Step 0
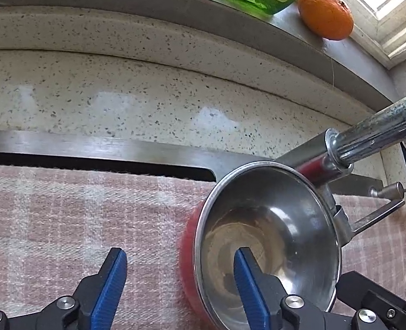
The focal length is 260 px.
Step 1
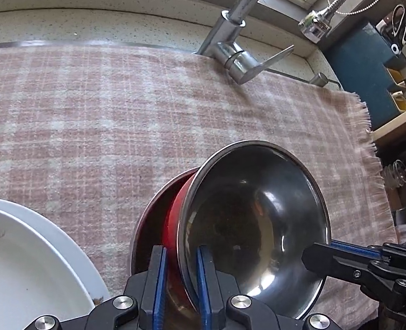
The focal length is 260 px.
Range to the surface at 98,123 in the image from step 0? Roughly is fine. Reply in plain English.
Seen from the camera, the surface at 98,123 in the image from step 0 lies at a depth of 20 cm.

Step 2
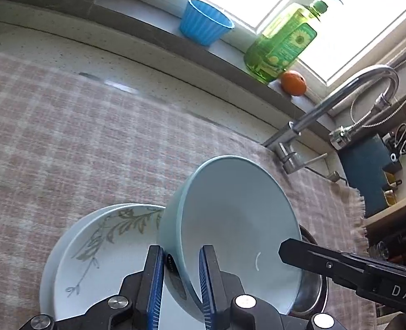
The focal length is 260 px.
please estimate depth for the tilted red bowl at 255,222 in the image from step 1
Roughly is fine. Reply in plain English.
The depth of the tilted red bowl at 255,222 in the image from step 1 is 17 cm.

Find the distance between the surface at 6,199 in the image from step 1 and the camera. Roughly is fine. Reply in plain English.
From the lens, the surface at 6,199 in the image from step 1 is about 16 cm away.

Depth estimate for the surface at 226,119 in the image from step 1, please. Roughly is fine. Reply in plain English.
The surface at 226,119 in the image from step 1 sits 31 cm from the camera.

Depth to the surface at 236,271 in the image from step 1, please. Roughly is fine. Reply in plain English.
Along the camera's viewing axis, the surface at 236,271 in the image from step 1 is 16 cm out.

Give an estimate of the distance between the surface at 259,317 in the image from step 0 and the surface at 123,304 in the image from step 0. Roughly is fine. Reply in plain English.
The distance of the surface at 259,317 in the image from step 0 from the surface at 123,304 in the image from step 0 is about 10 cm.

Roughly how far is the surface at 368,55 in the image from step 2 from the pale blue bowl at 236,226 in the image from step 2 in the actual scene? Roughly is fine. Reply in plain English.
The direct distance between the surface at 368,55 in the image from step 2 and the pale blue bowl at 236,226 in the image from step 2 works out to 81 cm.

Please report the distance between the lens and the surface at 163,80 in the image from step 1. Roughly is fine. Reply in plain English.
The scene depth at the surface at 163,80 in the image from step 1 is 30 cm.

